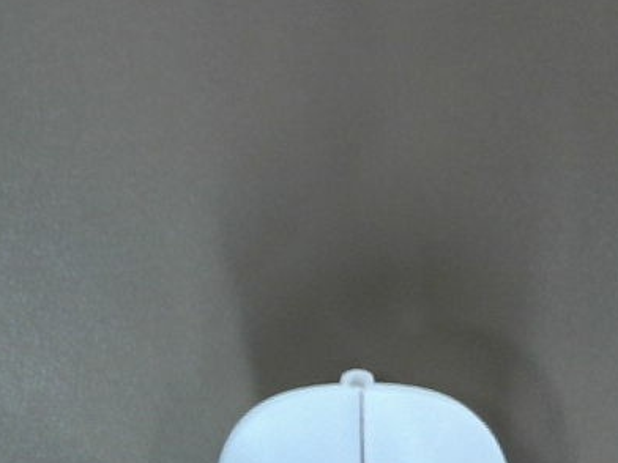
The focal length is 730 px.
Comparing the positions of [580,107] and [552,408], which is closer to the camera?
[580,107]

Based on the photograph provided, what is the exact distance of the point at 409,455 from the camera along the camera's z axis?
13.5cm

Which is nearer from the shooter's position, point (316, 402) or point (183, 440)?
point (316, 402)

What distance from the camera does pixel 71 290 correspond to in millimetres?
150

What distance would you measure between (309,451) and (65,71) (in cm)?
8.3

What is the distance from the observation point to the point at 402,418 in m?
0.13

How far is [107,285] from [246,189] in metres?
0.04

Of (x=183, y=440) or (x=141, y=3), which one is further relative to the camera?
(x=183, y=440)

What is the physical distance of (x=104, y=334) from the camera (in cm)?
15.3

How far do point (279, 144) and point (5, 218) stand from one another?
5.6cm

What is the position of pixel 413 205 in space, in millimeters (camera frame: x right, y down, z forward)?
(20, -5, 139)

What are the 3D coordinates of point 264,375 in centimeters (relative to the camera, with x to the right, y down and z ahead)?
(-0.9, 3.0, 15.5)

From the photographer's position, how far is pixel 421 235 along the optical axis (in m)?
0.14

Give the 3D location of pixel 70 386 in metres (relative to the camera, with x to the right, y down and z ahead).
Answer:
(-0.051, 0.033, 0.159)

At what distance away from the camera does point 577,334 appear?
0.484 feet

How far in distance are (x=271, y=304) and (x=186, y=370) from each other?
0.02 meters

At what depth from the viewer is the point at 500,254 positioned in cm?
14.2

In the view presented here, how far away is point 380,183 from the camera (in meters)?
0.14

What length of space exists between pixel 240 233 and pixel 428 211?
37 millimetres

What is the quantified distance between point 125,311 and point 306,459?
4.7 centimetres

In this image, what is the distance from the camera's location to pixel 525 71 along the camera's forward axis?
12.9 centimetres
